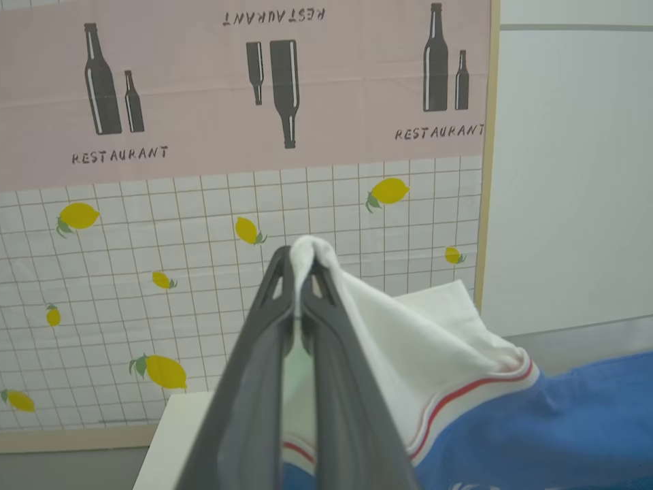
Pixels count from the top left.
[request] Which is nearer in depth, the plain white wall at (596, 170) or the printed backdrop at (189, 237)?
[reply] The printed backdrop
[request] I need the actual distance from the printed backdrop at (189, 237) to the plain white wall at (596, 170), not the on-screen one.
[reply] 103.0 cm
[request] how far the spot at (513, 280) from the spot at (97, 122)
[reply] 106.4 cm
[request] what depth is the spot at (156, 281) at
[reply] 63.2 cm
[request] I'd like to know which is nearer the camera: the spot at (97, 122) or the spot at (620, 131).
[reply] The spot at (97, 122)
[request] Which sits further from the lens, the spot at (224, 152) or the spot at (624, 167)?
[reply] The spot at (624, 167)
[request] What's the range from the camera to the spot at (513, 280)?
[reply] 97.4 cm
